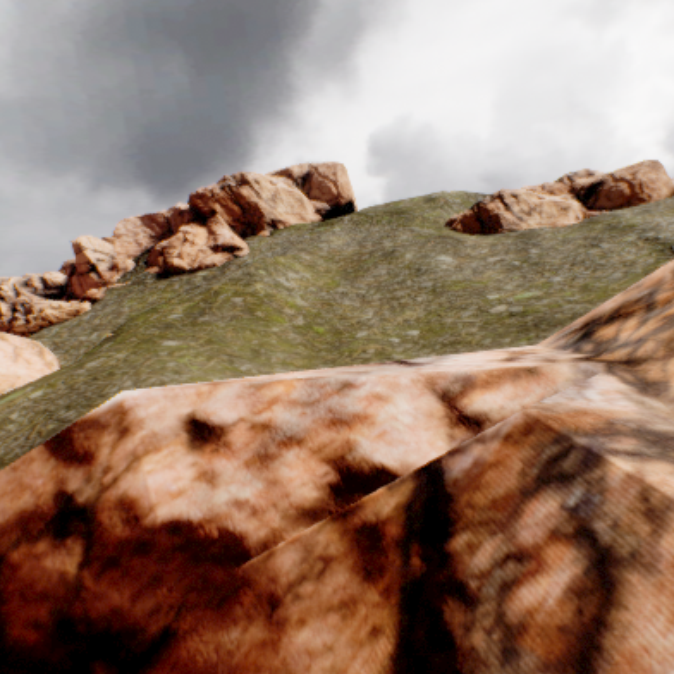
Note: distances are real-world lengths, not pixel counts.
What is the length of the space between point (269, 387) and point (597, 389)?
9.04 ft

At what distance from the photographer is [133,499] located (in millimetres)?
4474

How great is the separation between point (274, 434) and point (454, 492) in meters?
1.73

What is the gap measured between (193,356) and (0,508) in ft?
83.1

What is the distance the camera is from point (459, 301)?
126 feet

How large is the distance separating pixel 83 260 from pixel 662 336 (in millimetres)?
87376

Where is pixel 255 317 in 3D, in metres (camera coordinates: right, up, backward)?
(-5.49, 1.34, -38.46)

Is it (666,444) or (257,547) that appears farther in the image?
(257,547)

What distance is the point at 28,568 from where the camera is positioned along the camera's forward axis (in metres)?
4.45

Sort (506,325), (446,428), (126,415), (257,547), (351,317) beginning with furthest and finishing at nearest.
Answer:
(351,317)
(506,325)
(126,415)
(446,428)
(257,547)

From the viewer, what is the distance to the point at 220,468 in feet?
14.8

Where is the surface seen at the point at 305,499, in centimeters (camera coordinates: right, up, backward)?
(-23, -126, -429)

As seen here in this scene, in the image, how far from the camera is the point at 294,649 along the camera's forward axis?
136 inches

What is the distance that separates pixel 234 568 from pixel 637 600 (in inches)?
104

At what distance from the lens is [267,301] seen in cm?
4156

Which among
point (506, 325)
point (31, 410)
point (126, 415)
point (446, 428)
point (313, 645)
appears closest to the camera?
point (313, 645)

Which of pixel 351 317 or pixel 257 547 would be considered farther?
pixel 351 317

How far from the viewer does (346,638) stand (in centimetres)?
335

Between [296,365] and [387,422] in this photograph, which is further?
[296,365]

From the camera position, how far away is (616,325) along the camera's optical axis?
569 cm

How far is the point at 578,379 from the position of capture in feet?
15.6

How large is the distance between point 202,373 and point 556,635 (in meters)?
25.5

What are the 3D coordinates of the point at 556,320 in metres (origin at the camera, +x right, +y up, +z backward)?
(11.93, 0.87, -28.90)
